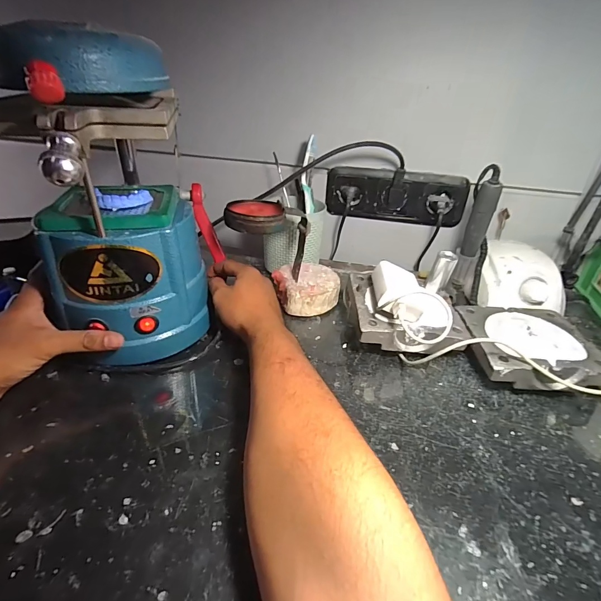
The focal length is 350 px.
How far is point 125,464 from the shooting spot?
0.285 metres

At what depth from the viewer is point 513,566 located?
237 mm

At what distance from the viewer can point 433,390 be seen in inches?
14.69

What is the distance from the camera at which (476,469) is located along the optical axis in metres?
0.297

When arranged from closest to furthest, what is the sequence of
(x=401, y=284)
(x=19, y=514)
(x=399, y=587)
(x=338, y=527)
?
(x=399, y=587)
(x=338, y=527)
(x=19, y=514)
(x=401, y=284)

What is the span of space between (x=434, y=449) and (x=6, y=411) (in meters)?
0.391

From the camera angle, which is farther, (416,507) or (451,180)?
(451,180)

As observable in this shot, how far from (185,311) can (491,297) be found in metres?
0.395

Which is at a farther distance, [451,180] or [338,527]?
[451,180]

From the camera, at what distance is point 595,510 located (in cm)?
27.3

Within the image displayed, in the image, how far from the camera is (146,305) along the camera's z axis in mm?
350

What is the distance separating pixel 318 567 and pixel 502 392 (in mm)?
291

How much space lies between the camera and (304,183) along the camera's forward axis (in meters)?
0.525

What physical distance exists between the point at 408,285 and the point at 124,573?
357 mm

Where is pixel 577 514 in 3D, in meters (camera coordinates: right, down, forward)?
(0.211, 0.163, 0.268)

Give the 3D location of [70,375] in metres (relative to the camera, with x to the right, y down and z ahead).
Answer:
(-0.241, 0.079, 0.368)

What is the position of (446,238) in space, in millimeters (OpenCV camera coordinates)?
(247, -105, 596)

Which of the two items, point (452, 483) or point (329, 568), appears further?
point (452, 483)

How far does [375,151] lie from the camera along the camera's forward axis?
21.75 inches

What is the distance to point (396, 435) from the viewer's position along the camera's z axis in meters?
0.322

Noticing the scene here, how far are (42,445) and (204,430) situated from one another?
13.4 cm

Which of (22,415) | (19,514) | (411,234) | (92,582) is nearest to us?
(92,582)

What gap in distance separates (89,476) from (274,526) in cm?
16.8
